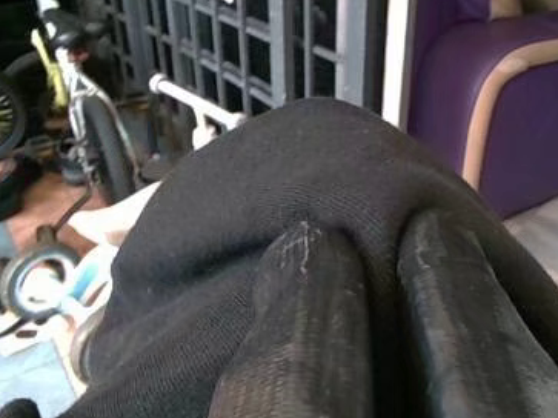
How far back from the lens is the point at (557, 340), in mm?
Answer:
It's roughly 104 mm from the lens.
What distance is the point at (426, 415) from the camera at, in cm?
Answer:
I'd say 6.1 cm.
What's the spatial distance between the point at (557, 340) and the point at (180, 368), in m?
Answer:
Roughly 0.064 m in a straight line.
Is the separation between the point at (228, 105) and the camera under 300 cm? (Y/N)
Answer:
Y
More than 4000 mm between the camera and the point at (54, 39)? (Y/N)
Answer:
N
